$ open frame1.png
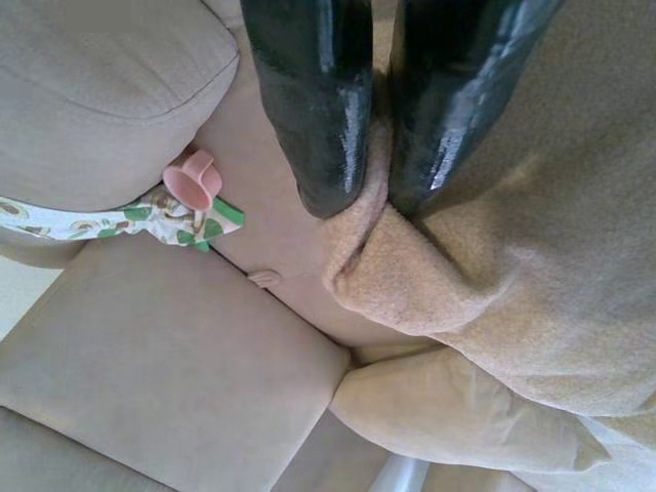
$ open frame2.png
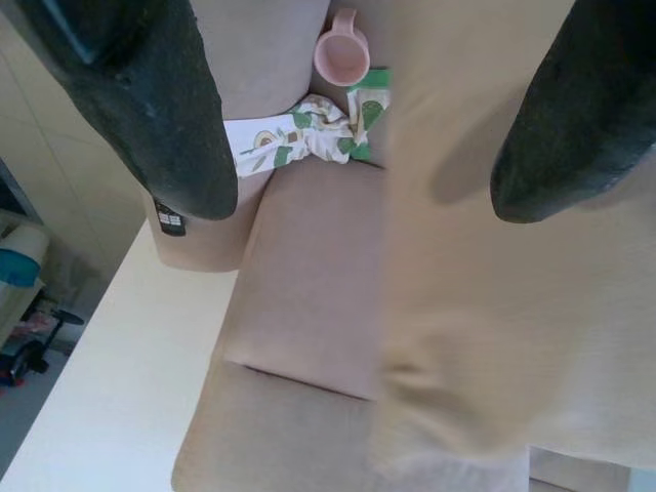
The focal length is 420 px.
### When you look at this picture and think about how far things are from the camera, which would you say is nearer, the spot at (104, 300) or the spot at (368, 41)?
the spot at (368, 41)

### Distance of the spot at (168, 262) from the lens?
33.2 inches

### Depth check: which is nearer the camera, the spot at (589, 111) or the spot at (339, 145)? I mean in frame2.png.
the spot at (589, 111)

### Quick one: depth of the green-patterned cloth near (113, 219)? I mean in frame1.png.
22.1 inches

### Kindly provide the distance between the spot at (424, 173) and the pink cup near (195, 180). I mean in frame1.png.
18.4 inches

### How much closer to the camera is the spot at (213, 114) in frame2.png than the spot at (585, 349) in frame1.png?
1.3 inches

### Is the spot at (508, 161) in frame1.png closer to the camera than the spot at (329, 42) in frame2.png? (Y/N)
Y

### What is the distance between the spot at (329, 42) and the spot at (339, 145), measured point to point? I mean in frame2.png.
6.6 inches

